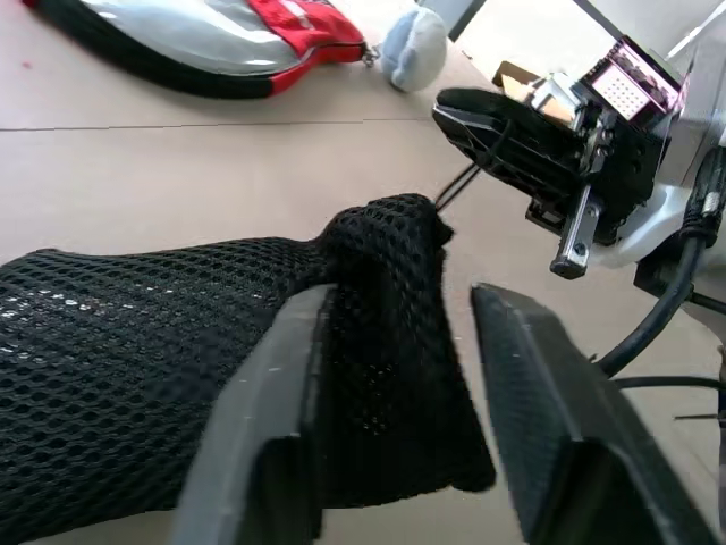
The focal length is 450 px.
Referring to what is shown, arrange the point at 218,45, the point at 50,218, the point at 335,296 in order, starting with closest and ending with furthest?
the point at 335,296, the point at 50,218, the point at 218,45

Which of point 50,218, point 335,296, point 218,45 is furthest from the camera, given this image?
point 218,45

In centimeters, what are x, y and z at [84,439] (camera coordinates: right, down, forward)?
(-6.8, 4.0, 10.7)

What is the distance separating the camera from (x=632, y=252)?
20.2 centimetres

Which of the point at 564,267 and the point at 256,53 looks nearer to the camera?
the point at 564,267

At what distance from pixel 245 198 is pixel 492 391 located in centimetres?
18.2

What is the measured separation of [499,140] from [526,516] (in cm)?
16.5

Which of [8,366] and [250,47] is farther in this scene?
[250,47]

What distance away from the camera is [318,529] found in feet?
0.239

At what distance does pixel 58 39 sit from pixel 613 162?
0.284 meters

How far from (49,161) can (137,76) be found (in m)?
0.092

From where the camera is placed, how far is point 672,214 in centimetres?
18.3

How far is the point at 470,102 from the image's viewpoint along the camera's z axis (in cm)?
20.0

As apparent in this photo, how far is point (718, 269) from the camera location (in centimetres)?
20.0

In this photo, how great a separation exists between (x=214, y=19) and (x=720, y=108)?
0.922 feet

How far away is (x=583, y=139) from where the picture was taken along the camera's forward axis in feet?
0.647

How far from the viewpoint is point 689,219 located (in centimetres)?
16.4

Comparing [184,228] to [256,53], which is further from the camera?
[256,53]

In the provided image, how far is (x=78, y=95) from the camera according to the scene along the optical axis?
221 mm

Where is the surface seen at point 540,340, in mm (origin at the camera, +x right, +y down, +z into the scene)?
(29, 11, 73)

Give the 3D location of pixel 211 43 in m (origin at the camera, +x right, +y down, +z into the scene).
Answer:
(-0.094, -0.143, 0.274)

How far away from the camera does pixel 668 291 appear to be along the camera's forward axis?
6.17 inches

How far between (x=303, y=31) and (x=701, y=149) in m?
0.287
